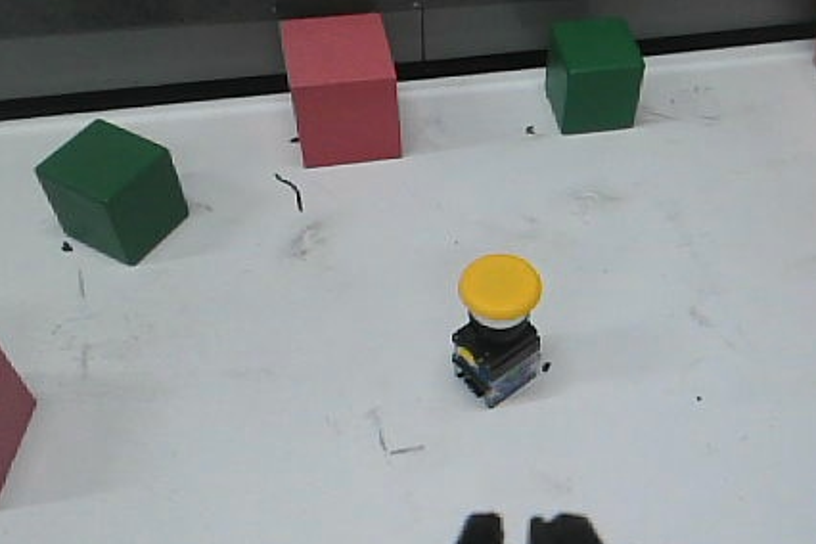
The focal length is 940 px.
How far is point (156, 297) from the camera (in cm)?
50.0
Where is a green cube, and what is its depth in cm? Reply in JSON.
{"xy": [112, 190], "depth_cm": 47.7}
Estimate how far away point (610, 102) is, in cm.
58.2
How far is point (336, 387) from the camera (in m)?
0.47
